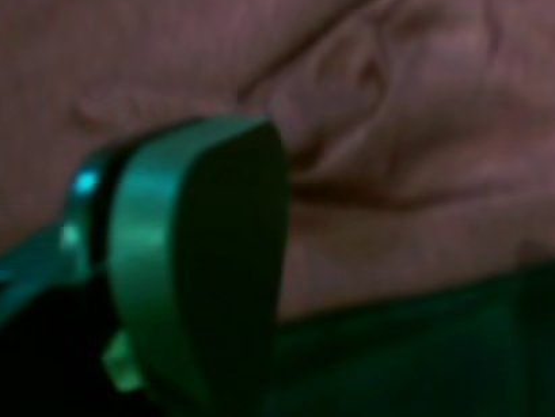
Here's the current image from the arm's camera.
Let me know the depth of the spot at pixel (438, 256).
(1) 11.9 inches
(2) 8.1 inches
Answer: (2) 8.1 inches
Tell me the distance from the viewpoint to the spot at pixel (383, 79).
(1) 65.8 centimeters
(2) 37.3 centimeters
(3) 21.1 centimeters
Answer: (3) 21.1 centimeters
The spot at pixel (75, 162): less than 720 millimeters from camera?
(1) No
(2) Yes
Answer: (2) Yes
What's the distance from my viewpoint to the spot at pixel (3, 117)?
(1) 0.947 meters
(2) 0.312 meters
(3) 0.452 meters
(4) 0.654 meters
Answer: (2) 0.312 meters
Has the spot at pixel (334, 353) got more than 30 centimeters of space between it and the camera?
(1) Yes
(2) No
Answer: (2) No
